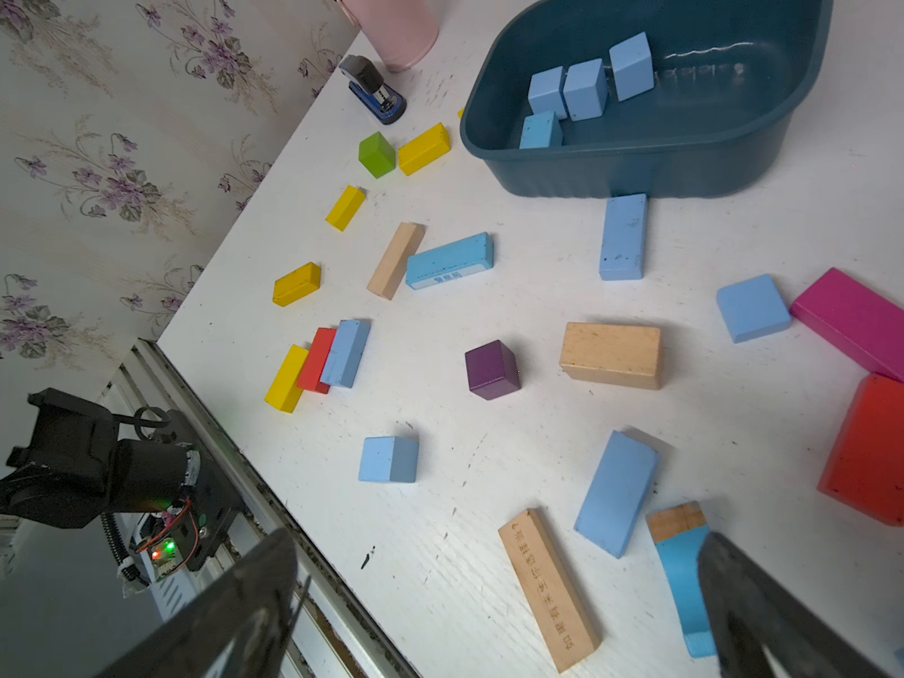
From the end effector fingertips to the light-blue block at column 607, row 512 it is 15 cm.
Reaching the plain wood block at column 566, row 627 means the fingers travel 4 cm to the right, 14 cm down and 6 cm forward.
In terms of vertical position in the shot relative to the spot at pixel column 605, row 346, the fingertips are further down.
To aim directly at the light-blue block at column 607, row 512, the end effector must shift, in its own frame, down.
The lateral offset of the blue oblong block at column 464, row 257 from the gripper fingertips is 3 cm to the left.
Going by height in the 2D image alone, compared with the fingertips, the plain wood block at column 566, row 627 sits lower.
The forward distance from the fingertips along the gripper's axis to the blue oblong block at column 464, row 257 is 27 cm.
